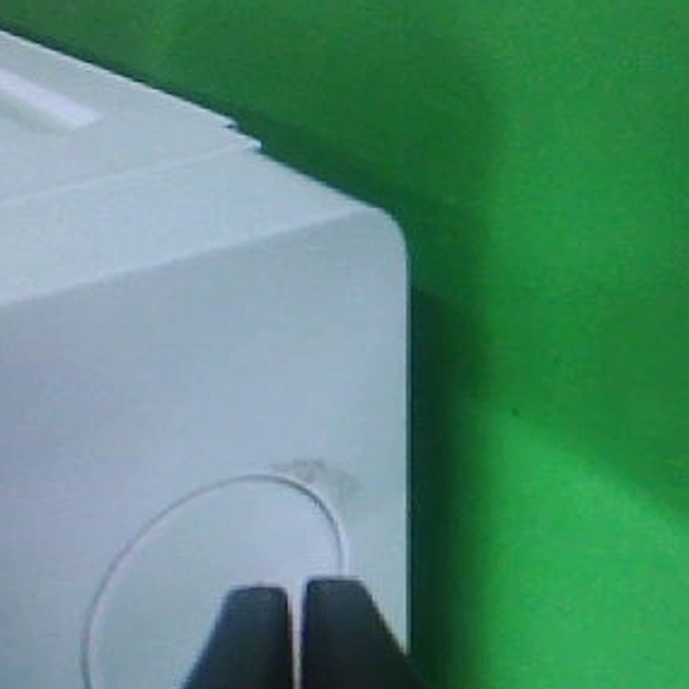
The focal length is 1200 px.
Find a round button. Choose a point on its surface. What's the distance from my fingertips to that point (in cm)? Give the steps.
Where the fingertips would meet: pixel (271, 671), depth ~ 12.0 cm
Round button: pixel (245, 533), depth ~ 13.2 cm
Ahead = object depth - fingertip depth = 13.2 - 12.0 = 1.2 cm
Right of the fingertips ~ -0.3 cm
Down from the fingertips ~ -1.2 cm
Straight-line distance = sqrt(ahead**2 + right**2 + down**2) = sqrt(1.2**2 + (-0.3)**2 + (-1.2)**2) = 1.7 cm
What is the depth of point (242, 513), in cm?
13.1
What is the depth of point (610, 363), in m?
0.130
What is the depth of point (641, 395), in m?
0.127
